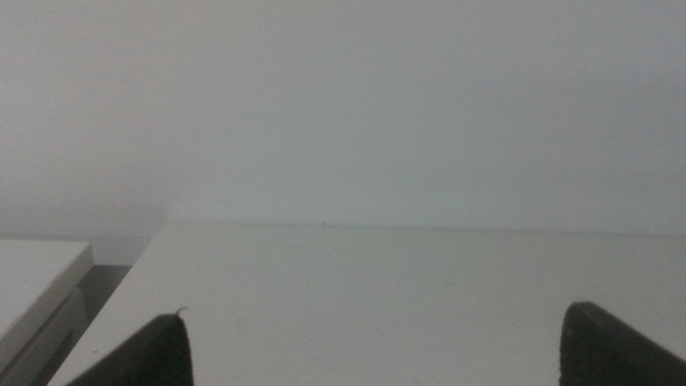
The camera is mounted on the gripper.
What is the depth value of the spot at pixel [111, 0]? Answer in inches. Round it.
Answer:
Maybe 23 inches.
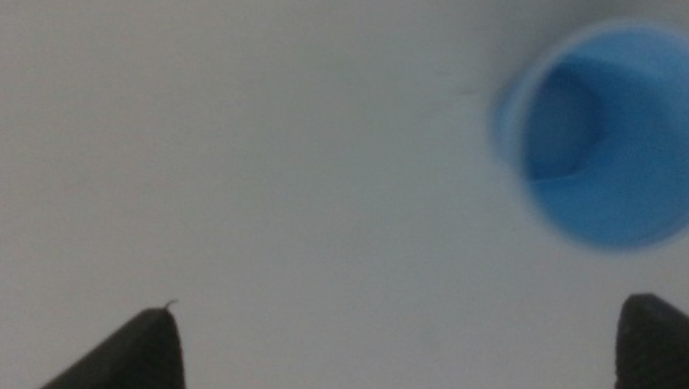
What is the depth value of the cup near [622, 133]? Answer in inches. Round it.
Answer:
Maybe 10 inches.
